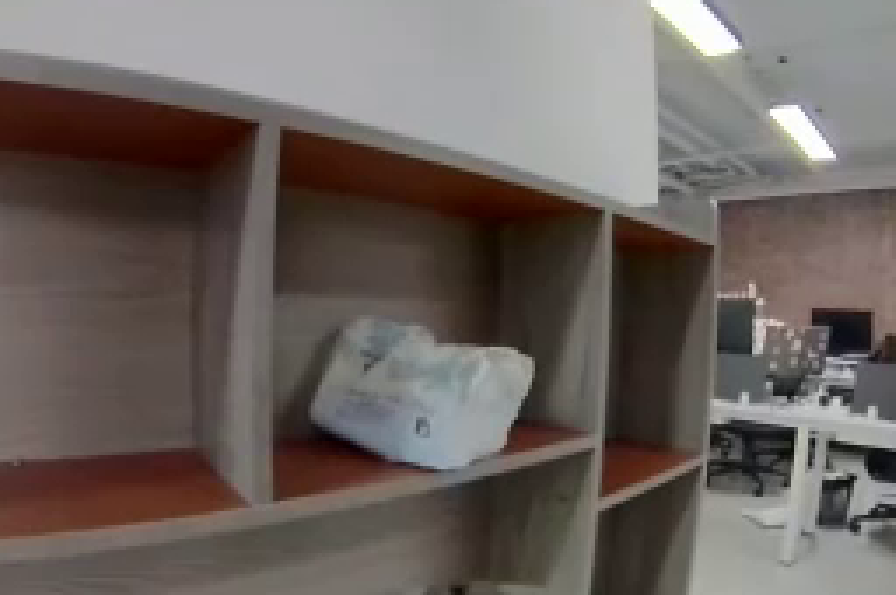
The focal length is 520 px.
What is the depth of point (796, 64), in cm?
280.8
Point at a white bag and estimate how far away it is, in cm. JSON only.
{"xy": [418, 390], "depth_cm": 35.7}
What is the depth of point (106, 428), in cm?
31.8
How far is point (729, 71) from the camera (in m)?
2.880
